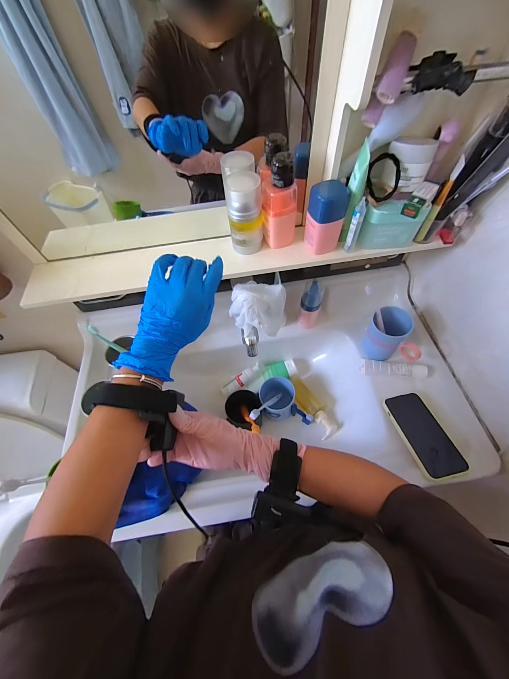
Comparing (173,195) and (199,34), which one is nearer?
(199,34)

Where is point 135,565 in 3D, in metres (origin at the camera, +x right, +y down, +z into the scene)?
(-0.412, 0.781, 0.910)

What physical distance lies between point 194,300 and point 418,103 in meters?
0.39

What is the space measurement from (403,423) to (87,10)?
6.354 ft

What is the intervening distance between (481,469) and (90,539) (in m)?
0.58

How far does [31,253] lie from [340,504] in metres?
0.66

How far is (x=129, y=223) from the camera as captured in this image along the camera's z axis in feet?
1.87

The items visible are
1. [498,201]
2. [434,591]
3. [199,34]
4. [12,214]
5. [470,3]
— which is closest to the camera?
[434,591]

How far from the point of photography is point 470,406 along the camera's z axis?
52.2 cm

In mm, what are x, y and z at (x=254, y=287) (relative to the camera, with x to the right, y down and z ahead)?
(0, -101, 513)

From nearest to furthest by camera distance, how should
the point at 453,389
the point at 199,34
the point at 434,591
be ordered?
the point at 434,591 < the point at 453,389 < the point at 199,34

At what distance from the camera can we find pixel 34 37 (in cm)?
112.5

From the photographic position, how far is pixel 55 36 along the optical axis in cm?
116.3

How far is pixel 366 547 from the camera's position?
9.77 inches

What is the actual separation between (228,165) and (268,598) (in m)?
0.56

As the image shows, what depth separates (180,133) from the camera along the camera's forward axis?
50.7cm

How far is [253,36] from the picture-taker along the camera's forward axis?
0.68 metres

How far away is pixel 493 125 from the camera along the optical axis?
367 mm

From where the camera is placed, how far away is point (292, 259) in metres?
0.50

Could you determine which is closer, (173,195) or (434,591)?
(434,591)

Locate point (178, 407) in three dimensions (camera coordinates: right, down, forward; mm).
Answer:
(-90, 81, 314)

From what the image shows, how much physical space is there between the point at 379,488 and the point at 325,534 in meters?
0.10

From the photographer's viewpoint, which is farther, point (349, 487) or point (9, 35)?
point (9, 35)
